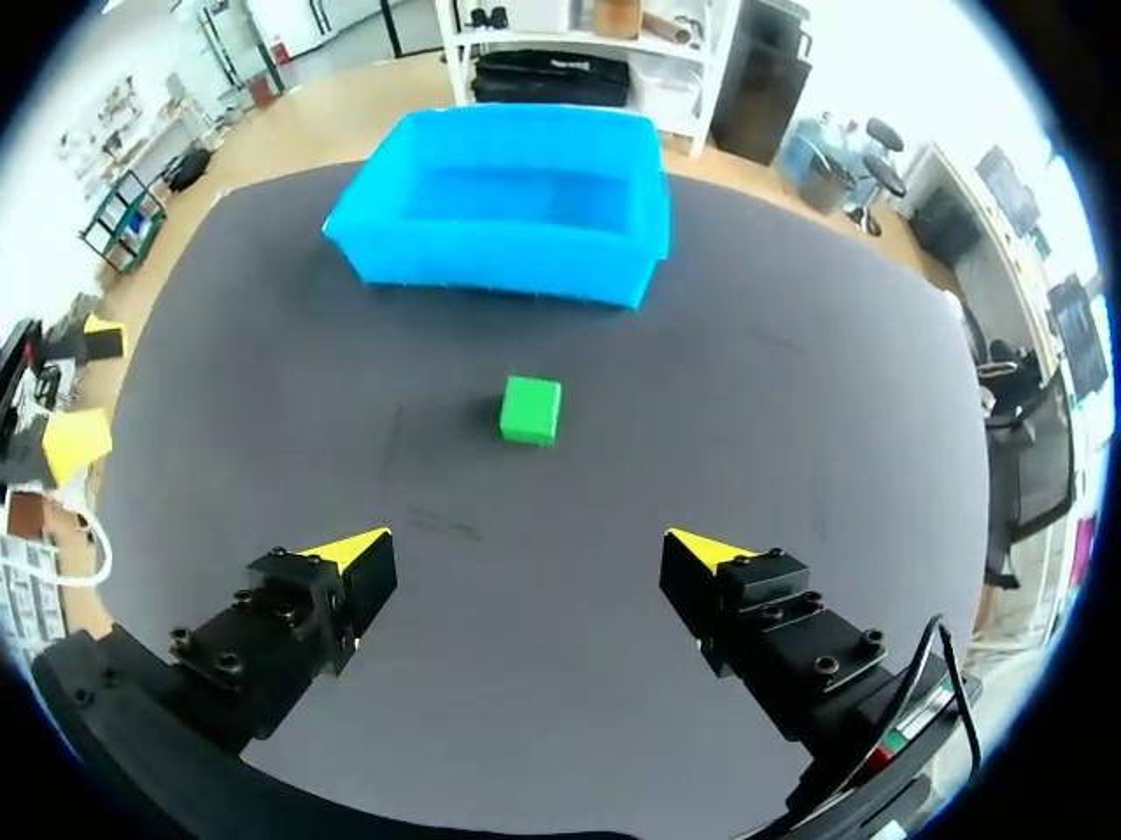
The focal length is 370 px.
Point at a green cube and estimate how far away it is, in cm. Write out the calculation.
Location: (528, 412)
Endpoints: (499, 406), (558, 415)
Size in the image = sqrt((558 - 499)^2 + (415 - 406)^2) = 60 px
Physical size ≈ 3.2 cm
Depth = focal length * physical size / size in the image = 370 * 3.2 / 60 = 19.7 cm
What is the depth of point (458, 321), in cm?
25.4
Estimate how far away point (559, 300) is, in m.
0.257
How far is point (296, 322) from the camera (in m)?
0.258
